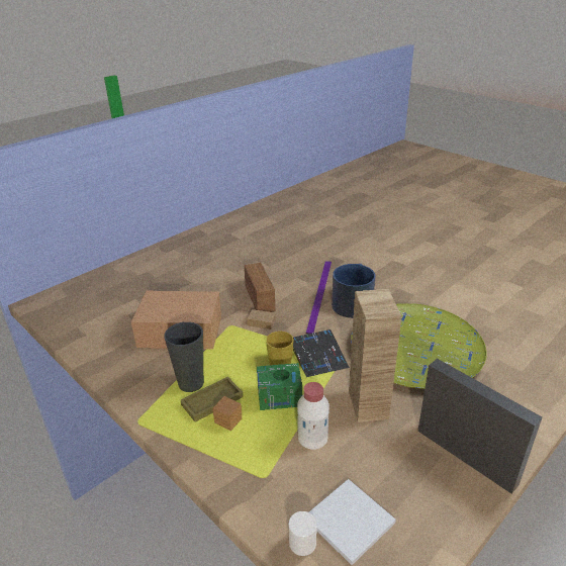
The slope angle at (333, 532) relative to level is 0°.
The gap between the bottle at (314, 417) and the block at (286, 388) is 4.2 cm.
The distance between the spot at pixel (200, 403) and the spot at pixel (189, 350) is 10.1 cm.
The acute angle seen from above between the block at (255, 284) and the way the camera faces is 16°.
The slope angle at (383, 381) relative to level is 90°.
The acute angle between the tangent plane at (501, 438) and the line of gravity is 0°.
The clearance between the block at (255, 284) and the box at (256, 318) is 0.8 cm.
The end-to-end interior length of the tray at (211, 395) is 8.6 cm.
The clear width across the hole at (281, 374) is 2.8 cm.
